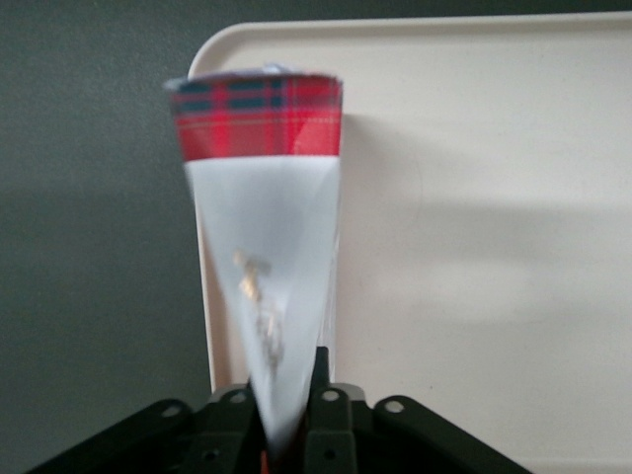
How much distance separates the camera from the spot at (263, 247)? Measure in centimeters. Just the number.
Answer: 12.3
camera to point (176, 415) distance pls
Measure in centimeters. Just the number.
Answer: 10.9
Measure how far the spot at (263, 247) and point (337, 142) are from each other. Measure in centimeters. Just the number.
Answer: 4.8
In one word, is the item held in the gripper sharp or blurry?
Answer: Blurry
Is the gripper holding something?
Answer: Yes, the gripper is holding a white item with a plaid band.
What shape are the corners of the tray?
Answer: Rounded
